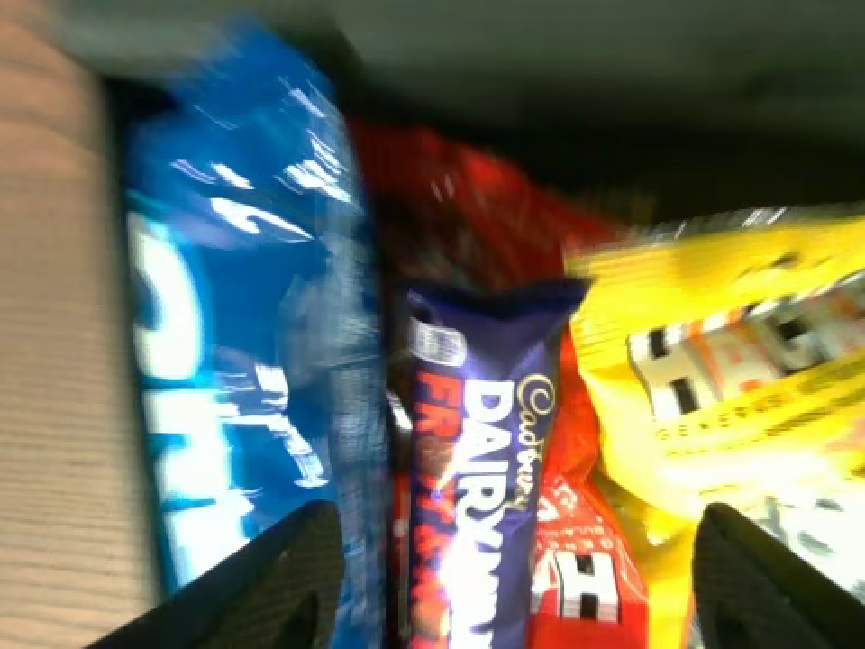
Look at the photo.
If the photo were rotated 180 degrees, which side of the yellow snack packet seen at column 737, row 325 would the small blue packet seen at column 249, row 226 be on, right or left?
Right.
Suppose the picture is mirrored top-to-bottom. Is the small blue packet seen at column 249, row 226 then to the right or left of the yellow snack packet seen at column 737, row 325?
Left.
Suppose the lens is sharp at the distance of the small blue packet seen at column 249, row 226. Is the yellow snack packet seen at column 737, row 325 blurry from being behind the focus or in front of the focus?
Behind the focus.
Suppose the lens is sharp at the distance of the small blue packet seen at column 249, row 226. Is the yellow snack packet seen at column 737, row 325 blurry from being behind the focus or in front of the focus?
Behind the focus.
